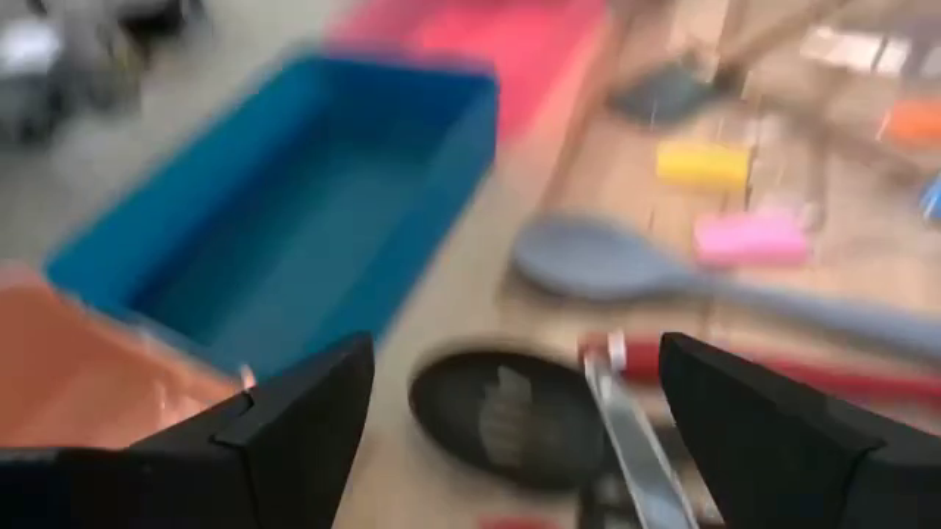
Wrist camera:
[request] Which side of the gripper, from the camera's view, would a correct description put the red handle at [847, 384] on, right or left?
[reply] right
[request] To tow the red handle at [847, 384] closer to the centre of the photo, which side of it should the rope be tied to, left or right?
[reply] left
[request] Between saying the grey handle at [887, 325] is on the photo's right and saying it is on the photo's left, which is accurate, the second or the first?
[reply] the first
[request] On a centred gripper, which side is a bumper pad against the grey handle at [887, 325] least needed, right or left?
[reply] left
